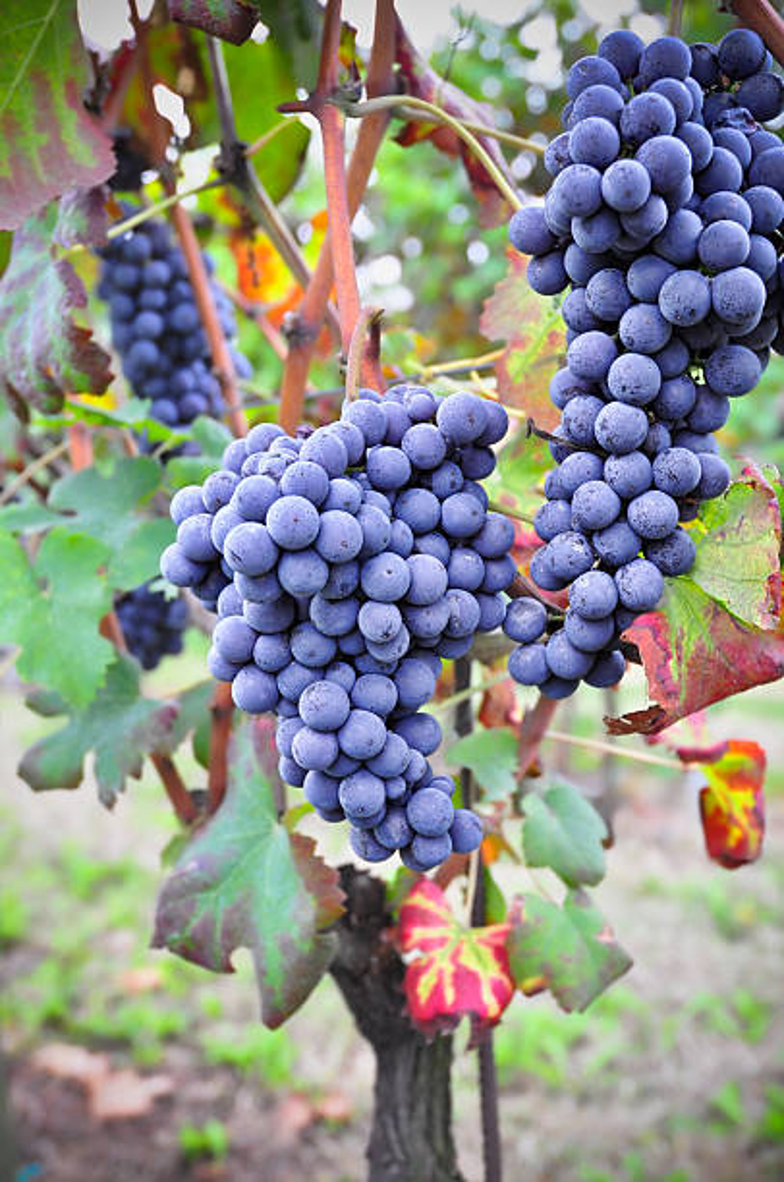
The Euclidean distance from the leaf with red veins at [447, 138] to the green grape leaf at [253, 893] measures 37.0 cm.
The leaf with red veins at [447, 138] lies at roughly 66.2 cm from the camera.
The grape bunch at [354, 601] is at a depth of 43.0 cm.
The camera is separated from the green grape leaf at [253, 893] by 56.9 cm.
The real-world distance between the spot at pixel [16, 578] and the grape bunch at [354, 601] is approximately 24.7 cm.
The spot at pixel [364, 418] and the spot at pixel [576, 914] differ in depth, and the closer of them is the spot at pixel [364, 418].
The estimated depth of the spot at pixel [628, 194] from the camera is 41.3 cm.
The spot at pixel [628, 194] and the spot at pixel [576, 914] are 35.0 cm apart.
